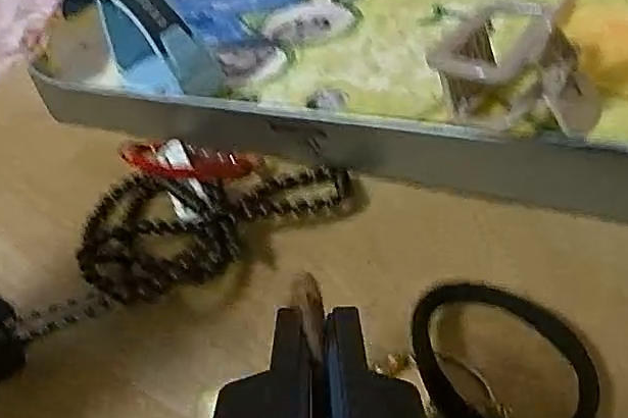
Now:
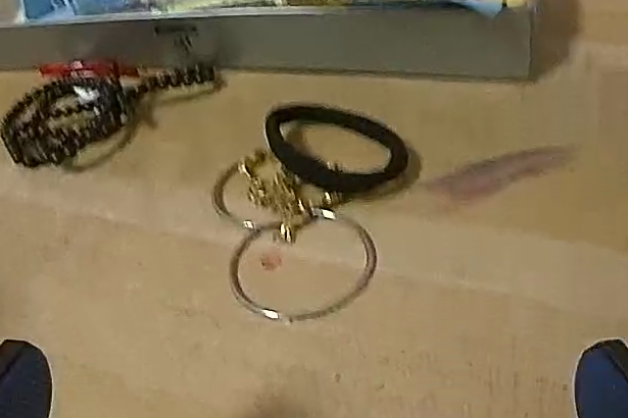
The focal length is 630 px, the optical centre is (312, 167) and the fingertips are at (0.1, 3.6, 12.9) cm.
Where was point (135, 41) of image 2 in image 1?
[247, 133]
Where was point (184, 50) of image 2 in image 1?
[311, 151]
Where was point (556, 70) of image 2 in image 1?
out of view
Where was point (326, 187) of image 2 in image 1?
out of view
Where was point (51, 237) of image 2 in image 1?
out of view
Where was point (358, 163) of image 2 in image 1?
out of view
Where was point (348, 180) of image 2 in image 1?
out of view
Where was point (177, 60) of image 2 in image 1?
[302, 159]
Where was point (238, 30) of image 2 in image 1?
[383, 143]
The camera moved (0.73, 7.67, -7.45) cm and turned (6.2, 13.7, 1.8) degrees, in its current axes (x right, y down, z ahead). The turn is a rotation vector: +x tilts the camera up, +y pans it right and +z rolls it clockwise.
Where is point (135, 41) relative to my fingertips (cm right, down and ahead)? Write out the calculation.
Match in image 1: (247, 133)
Lens distortion: small
With the camera's turn undone = (247, 133) rotated by (-6.2, -13.7, -1.8) degrees = (88, 206)
Parallax in y = 206 - 41 = 165 px
Pixels from centre = 206 - 167 = 39 px
Depth = (focal length * move down - pixels from centre * move ahead) / parallax = (630 * 7.67 - 39 * (-7.45)) / 165 = (4832.1 - (-290.55)) / 165 = 5122.65 / 165 = 31.0 cm
Right of the camera ≈ -9.1 cm
Down from the camera ≈ -6.5 cm
From the fingertips = (right, down, depth) - fingertips = (-9.1, -6.5, 31.0) - (0.1, 3.6, 12.9) = (-9.2, -10.1, 18.1) cm
Between the fingers? no
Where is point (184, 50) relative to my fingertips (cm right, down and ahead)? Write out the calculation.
Match in image 1: (311, 151)
Lens distortion: small
With the camera's turn undone = (311, 151) rotated by (-6.2, -13.7, -1.8) degrees = (158, 223)
Parallax in y = 223 - 50 = 173 px
Pixels from centre = 223 - 167 = 56 px
Depth = (focal length * move down - pixels from centre * move ahead) / parallax = (630 * 7.67 - 56 * (-7.45)) / 173 = (4832.1 - (-417.2)) / 173 = 5249.3 / 173 = 30.3 cm
Right of the camera ≈ -6.3 cm
Down from the camera ≈ -5.8 cm
From the fingertips = (right, down, depth) - fingertips = (-6.3, -5.8, 30.3) - (0.1, 3.6, 12.9) = (-6.4, -9.4, 17.4) cm
Between the fingers? no
